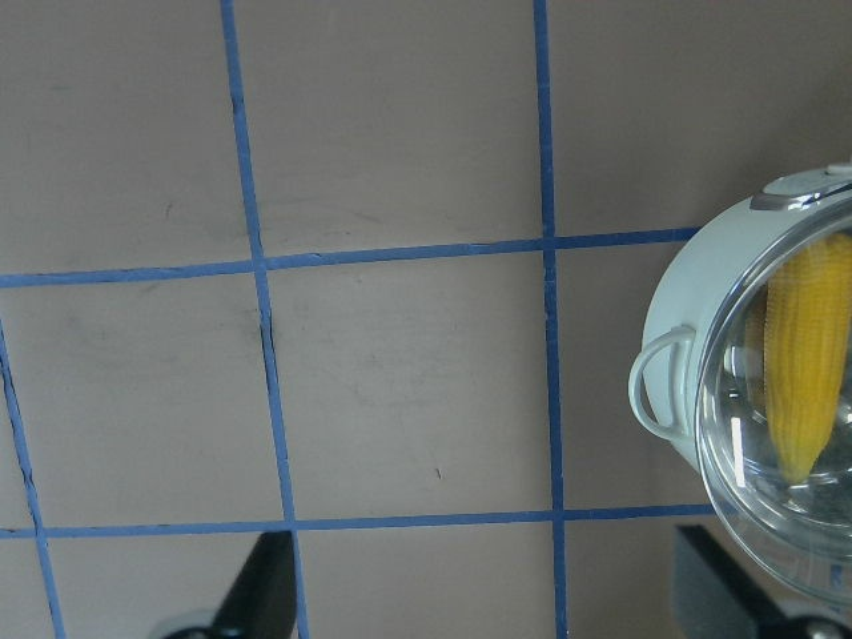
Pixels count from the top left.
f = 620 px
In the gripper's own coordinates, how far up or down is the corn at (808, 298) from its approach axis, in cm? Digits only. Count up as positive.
4.7
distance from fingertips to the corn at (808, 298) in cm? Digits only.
34.6
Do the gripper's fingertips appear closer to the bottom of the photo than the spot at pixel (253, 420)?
yes
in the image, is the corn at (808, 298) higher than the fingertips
yes
